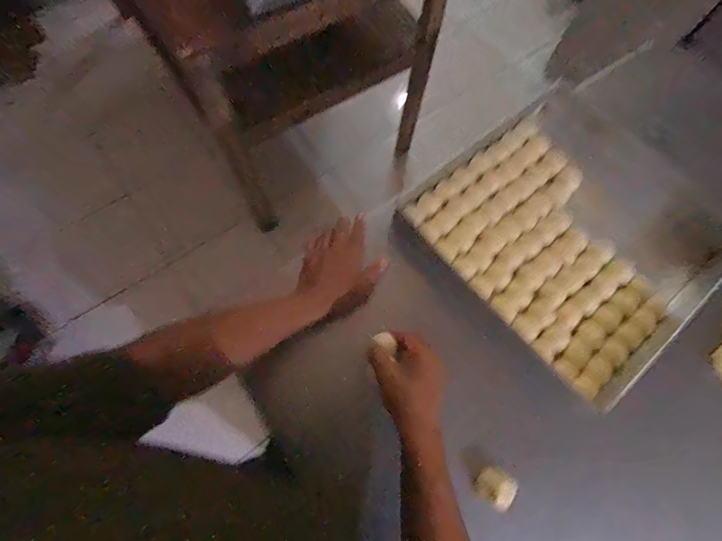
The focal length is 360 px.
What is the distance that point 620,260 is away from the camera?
23.18 inches

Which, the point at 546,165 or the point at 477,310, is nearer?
the point at 477,310

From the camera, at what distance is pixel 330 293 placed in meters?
0.525

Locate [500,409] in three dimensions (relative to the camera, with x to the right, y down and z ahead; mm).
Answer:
(200, 199, 513)

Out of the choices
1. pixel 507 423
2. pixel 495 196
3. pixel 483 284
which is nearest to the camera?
pixel 507 423

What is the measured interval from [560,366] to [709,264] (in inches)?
13.55

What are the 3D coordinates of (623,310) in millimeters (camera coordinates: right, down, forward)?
(411, 63, 560)

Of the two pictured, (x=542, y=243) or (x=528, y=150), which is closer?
(x=542, y=243)

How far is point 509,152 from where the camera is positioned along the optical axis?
649 millimetres

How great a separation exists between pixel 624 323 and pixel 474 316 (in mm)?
236

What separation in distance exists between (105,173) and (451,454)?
0.506 meters

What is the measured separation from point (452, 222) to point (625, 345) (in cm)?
31.7

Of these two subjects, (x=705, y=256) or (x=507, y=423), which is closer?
(x=507, y=423)

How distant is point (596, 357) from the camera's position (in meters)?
0.534

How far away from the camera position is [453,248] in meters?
0.579

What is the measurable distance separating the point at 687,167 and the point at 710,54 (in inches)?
6.81

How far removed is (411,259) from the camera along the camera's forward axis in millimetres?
569

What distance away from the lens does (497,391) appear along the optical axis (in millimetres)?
519

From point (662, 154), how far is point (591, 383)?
1.459ft

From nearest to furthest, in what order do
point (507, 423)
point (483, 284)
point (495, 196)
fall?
point (507, 423), point (483, 284), point (495, 196)

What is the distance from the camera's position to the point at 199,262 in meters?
0.410

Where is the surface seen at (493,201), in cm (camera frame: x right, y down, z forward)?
(22.9, -11.9, 61.6)

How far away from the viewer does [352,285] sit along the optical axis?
53.8 cm
